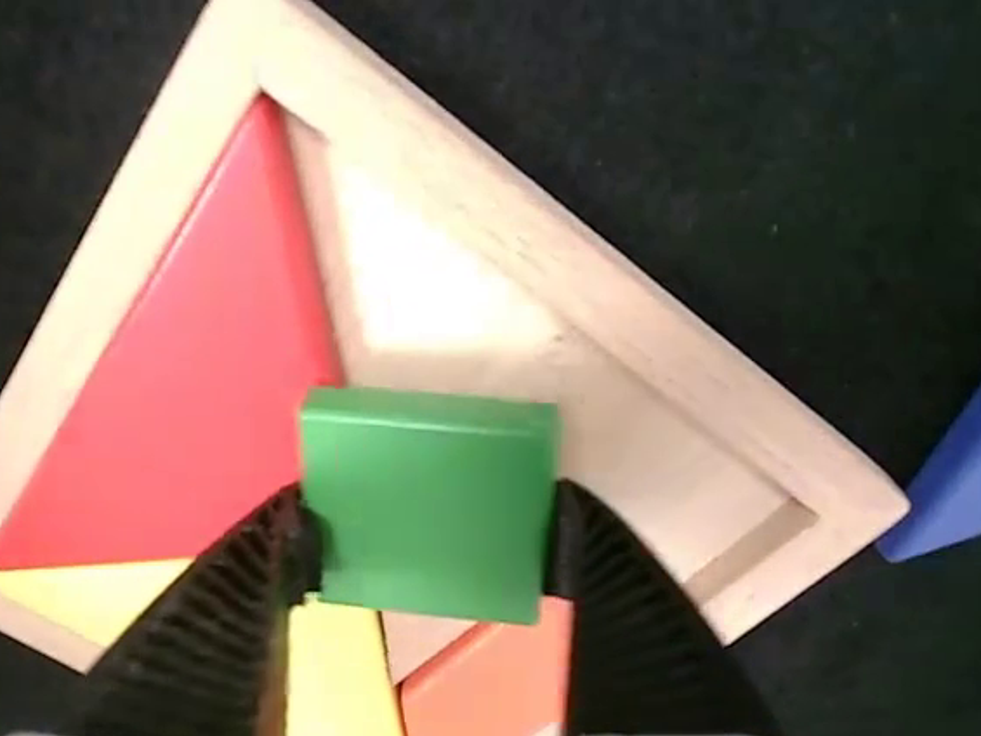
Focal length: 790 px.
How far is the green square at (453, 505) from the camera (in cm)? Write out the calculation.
True size ~ 3.8 cm
Edges: (303, 490), (548, 515)
Apparent size = sqrt((548 - 303)**2 + (515 - 490)**2) = 246 px
Distance from the camera = focal length * true size / apparent size = 790 * 3.8 / 246 = 12.2 cm
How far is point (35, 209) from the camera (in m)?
0.12
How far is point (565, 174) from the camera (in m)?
0.11
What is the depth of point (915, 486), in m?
0.13
